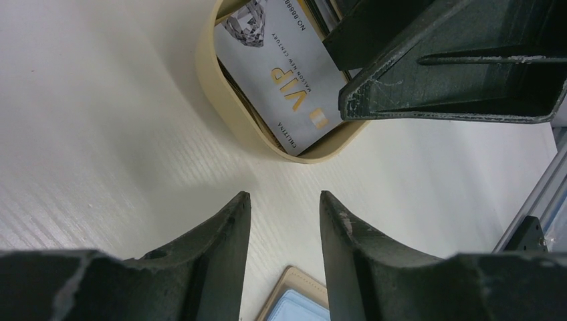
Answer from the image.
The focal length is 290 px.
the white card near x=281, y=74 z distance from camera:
173 millimetres
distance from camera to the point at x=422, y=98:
117 millimetres
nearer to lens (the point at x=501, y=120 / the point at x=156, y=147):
the point at x=501, y=120
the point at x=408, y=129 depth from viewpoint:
256 millimetres
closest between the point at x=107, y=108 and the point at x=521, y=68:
the point at x=521, y=68
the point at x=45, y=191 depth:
132 millimetres
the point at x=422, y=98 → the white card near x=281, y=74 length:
86 millimetres
